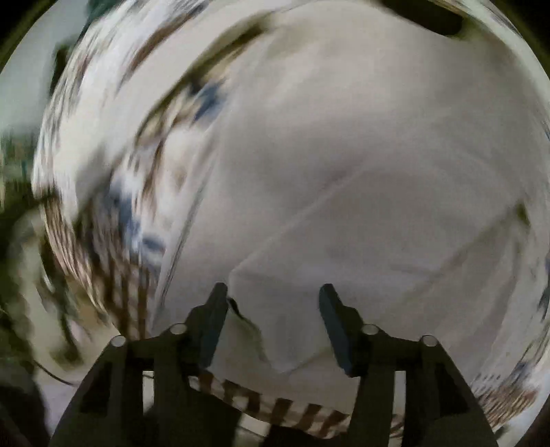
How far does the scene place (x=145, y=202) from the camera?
17.7 cm

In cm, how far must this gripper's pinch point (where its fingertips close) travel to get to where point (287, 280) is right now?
1.7

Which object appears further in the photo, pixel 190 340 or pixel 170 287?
pixel 170 287

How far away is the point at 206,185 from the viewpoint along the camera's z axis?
0.156m

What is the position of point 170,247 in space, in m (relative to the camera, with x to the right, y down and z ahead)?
(-0.091, 0.013, 0.172)

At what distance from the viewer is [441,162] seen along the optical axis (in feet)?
0.339

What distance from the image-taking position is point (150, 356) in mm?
60

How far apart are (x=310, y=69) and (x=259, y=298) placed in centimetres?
17.6

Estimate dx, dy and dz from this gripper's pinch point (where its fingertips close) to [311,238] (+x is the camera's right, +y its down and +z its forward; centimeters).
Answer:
(2.4, -3.3, 0.7)

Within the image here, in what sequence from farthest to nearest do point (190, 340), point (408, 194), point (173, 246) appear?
point (173, 246) > point (408, 194) > point (190, 340)

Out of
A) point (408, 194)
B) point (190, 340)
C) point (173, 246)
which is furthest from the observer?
point (173, 246)

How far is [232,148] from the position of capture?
0.480 ft

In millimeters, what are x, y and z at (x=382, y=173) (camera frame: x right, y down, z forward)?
(70, -37, 118)

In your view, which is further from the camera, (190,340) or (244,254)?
(244,254)

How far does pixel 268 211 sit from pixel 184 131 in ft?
0.348

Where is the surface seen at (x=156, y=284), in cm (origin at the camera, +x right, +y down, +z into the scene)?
(-11.6, 5.1, 18.4)

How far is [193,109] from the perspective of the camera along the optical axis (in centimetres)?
15.4

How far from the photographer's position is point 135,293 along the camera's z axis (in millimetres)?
198

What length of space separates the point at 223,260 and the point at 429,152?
16.9cm

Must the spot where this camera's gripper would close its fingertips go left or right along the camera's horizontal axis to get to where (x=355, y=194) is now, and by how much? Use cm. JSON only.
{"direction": "right", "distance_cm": 5.1}

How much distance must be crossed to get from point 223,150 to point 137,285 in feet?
0.562

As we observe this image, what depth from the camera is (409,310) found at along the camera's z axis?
0.120 metres

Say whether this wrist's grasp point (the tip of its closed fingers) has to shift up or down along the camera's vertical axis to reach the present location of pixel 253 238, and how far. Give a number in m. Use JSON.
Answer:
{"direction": "up", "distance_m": 0.032}

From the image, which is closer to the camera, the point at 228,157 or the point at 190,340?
the point at 190,340

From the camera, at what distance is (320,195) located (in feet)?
0.434

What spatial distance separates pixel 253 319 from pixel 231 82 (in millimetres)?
193

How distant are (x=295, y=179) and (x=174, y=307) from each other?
0.159 meters
